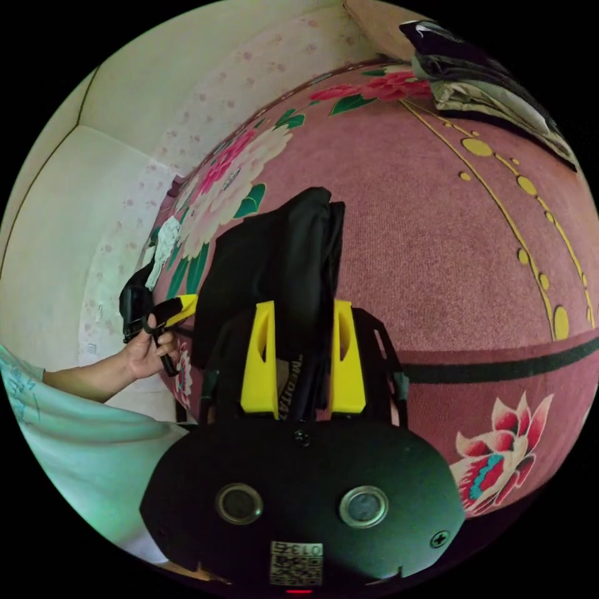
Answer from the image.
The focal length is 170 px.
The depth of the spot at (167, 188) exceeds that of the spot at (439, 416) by 52.8 inches.
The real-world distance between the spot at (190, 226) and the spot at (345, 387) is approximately 32.8 inches.
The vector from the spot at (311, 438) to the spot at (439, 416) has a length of 5.4 inches.
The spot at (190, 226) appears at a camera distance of 24.6 inches.
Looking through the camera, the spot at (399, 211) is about 6.3 inches away.
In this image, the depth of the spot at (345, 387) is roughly 2.6 inches.
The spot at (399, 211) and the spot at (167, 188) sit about 97.7 inches from each other.
